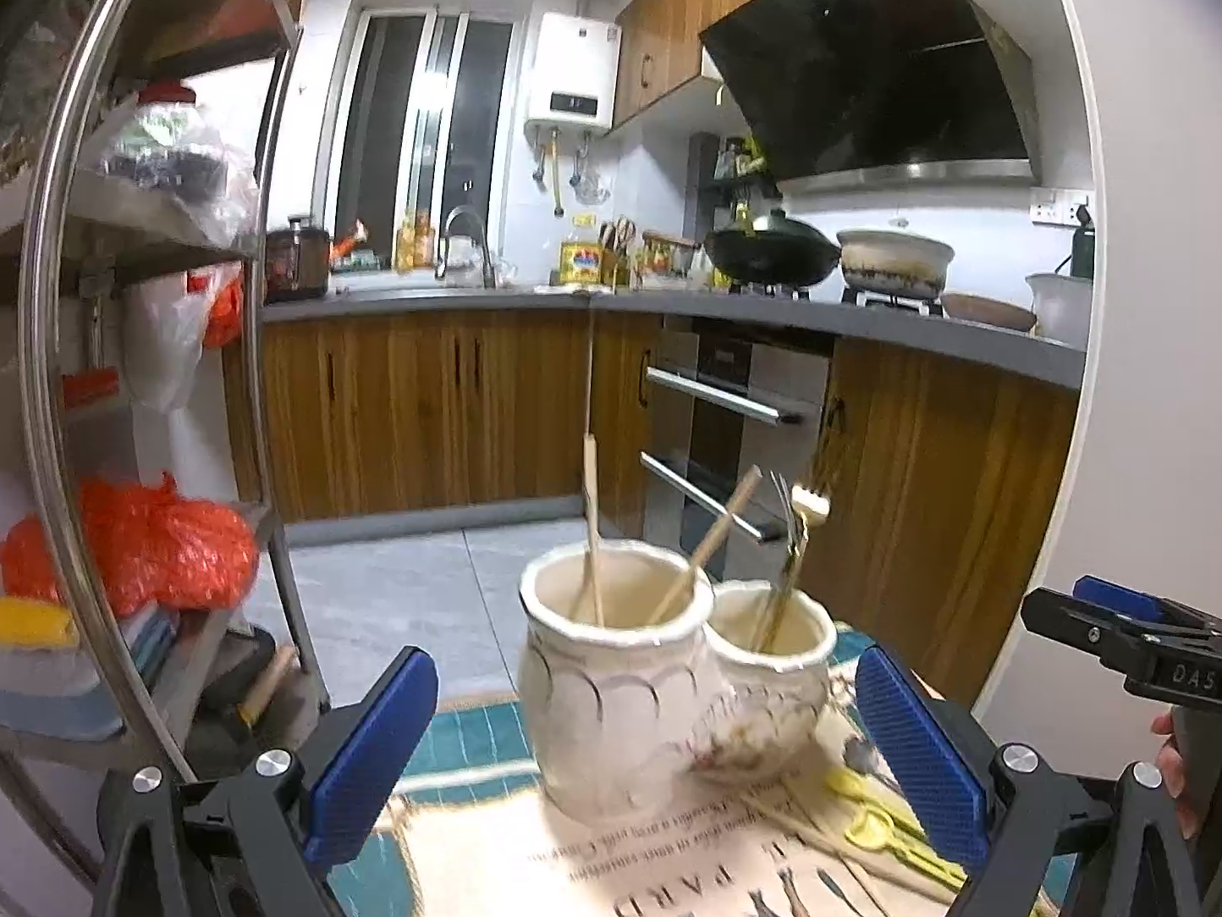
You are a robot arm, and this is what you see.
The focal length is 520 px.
(1) Am I right that the cream ceramic cup at (613, 700) is wider than 5 centimeters? (yes/no)
Solution: yes
(2) What's the camera depth reading for the cream ceramic cup at (613, 700)?
Solution: 20.0 centimeters
